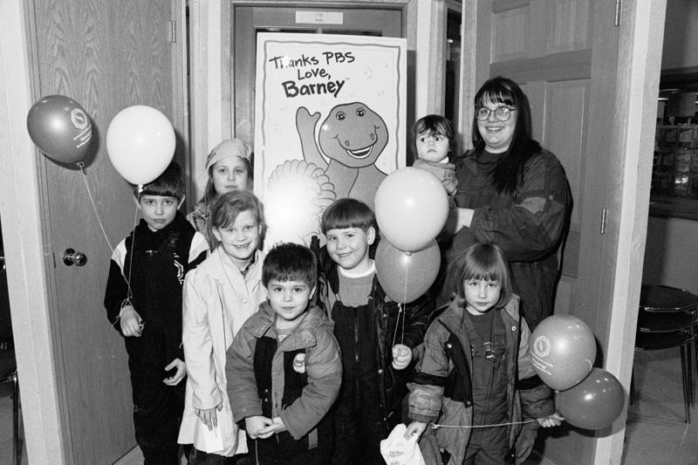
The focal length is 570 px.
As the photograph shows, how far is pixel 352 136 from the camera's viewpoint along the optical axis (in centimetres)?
262

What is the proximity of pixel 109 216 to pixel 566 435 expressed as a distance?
6.95ft

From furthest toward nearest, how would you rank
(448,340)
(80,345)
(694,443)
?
(694,443)
(80,345)
(448,340)

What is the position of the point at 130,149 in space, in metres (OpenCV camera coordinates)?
(-0.76, -0.29, 2.01)

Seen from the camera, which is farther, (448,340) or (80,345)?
(80,345)

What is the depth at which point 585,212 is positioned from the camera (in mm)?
2244

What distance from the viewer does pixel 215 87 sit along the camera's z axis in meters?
3.17

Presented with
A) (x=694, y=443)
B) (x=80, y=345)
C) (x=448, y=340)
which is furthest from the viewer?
(x=694, y=443)

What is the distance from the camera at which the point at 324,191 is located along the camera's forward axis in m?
2.59

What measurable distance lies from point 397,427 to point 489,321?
0.46 metres

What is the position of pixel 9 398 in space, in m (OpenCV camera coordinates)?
(-1.83, 0.89, 3.09)

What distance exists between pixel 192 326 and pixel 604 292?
1.51 m

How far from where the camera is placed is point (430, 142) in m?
2.25

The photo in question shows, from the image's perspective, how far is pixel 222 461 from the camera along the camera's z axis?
2.03m

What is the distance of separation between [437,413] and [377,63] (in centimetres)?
159

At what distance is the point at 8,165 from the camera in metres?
1.95

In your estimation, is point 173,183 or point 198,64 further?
point 198,64

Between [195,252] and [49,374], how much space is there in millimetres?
678

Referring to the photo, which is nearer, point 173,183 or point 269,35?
point 173,183

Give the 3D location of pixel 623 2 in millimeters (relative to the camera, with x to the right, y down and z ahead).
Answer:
(968, -813, 2025)

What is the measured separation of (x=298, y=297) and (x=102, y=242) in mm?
1045

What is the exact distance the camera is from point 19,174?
196 cm

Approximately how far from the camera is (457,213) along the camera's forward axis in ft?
6.86
